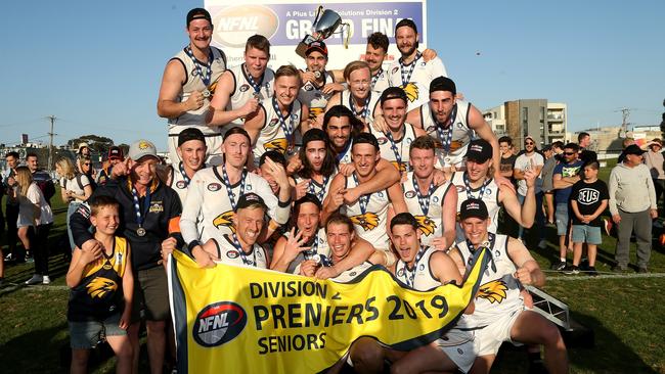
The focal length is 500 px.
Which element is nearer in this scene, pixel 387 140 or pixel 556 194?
pixel 387 140

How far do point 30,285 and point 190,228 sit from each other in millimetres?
6598

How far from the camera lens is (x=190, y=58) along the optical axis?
633cm

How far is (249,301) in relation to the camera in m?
4.53

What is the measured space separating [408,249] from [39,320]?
576cm

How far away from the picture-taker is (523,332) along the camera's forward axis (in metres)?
4.71

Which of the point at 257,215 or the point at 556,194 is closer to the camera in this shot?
the point at 257,215

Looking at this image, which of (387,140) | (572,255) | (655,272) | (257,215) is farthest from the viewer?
(572,255)

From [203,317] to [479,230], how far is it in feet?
9.08

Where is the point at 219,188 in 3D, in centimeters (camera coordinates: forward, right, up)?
(509, -115, -2)

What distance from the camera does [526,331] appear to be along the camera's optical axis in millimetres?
4691

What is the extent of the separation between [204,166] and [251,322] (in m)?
2.09

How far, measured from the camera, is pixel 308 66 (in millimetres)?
7328

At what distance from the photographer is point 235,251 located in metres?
4.86

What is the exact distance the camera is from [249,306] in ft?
14.8

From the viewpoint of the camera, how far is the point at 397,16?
1059 cm

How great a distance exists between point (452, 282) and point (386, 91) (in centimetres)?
245

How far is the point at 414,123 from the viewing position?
21.3 feet

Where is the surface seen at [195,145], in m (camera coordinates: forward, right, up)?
(5.41, -1.48, 0.45)

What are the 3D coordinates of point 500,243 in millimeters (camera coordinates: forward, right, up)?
(5027, 1693, -571)

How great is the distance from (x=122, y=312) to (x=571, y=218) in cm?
873

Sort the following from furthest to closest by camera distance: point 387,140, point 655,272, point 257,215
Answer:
point 655,272 → point 387,140 → point 257,215

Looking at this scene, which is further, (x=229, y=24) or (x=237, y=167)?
(x=229, y=24)
